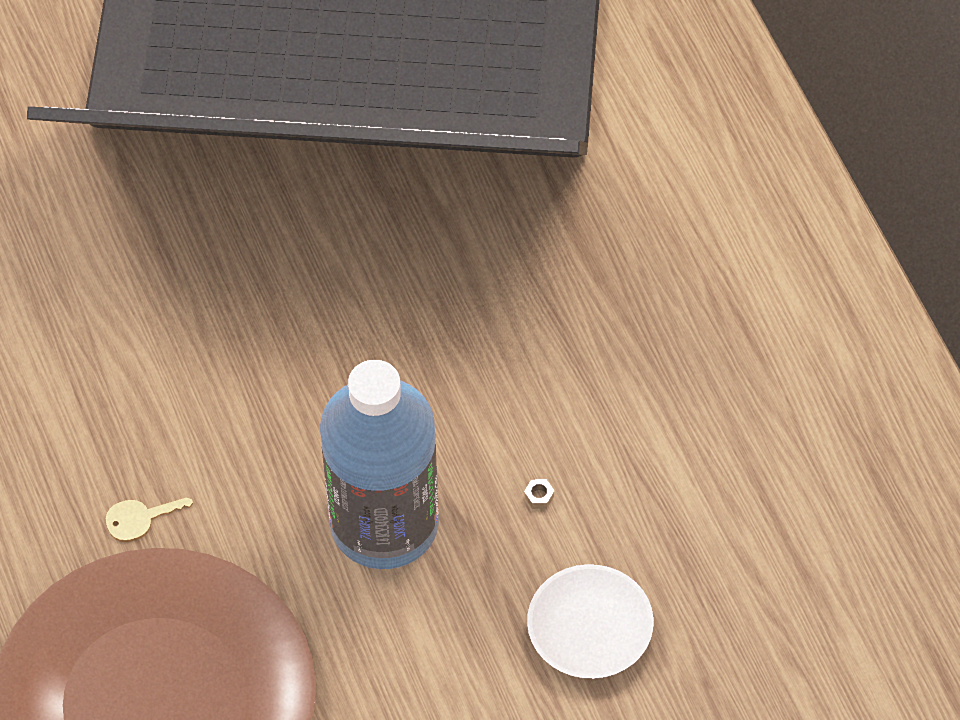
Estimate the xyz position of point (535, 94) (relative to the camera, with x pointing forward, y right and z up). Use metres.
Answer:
(2.287, 0.037, 0.176)

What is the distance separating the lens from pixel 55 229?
88.65 inches

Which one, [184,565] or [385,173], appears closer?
[184,565]

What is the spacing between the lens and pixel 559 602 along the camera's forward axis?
2.106 meters

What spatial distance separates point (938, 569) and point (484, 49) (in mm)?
474

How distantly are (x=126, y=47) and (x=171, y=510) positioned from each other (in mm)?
348

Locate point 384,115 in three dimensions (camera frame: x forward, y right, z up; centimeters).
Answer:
(228.0, -6.3, 16.2)

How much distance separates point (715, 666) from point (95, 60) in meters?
0.596

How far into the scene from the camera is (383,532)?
2.082m

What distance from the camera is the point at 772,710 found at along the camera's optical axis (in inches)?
81.63

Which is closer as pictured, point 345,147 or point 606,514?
point 606,514

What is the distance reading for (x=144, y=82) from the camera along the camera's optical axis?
7.527ft

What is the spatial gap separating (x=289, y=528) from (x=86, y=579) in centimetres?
13.0

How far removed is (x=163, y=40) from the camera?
2311 millimetres

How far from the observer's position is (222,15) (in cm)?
232.1

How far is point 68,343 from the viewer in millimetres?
2208

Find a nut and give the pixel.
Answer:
[539,501]

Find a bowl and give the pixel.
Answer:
[590, 621]

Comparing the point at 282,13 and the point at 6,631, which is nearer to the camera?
the point at 6,631
